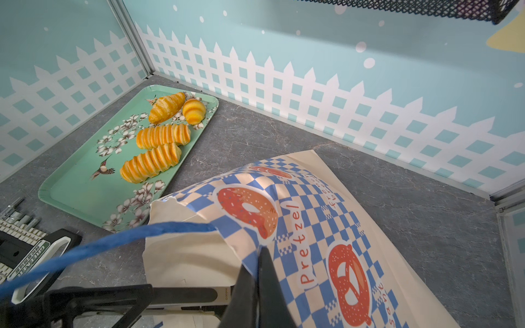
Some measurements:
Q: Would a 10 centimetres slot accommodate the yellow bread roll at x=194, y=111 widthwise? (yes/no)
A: Yes
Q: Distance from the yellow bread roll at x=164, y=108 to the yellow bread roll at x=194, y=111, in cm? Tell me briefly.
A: Somewhere around 10 centimetres.
